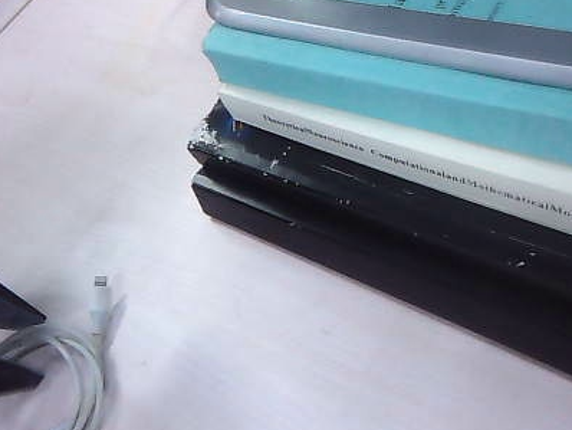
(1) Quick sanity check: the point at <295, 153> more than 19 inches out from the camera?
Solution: no
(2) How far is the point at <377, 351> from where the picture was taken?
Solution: 0.293 metres
